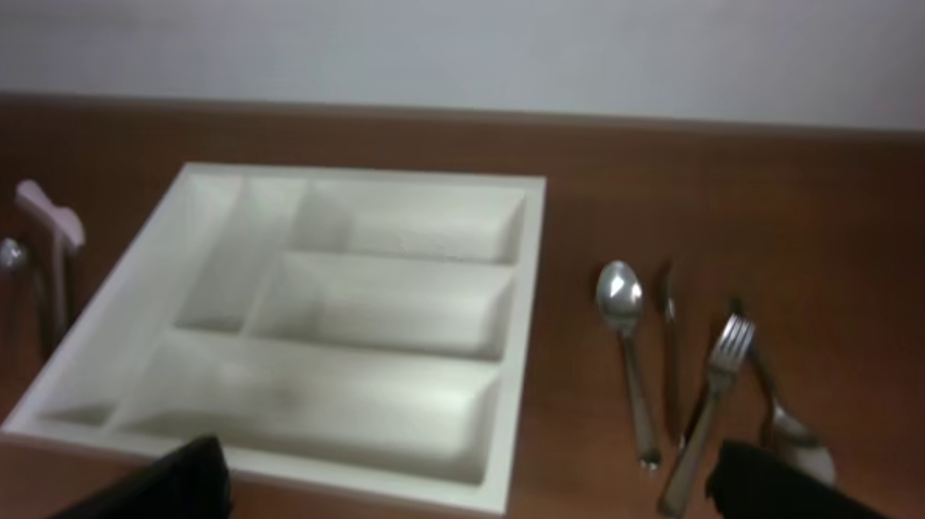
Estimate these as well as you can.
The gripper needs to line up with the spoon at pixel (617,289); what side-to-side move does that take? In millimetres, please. right by 141
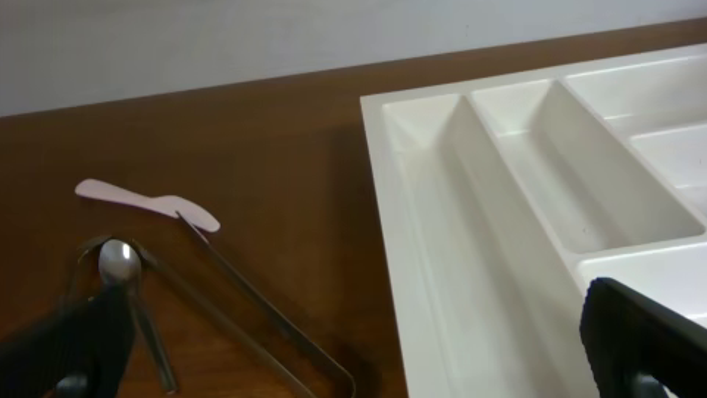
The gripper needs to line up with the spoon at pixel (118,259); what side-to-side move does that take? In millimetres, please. left by 175
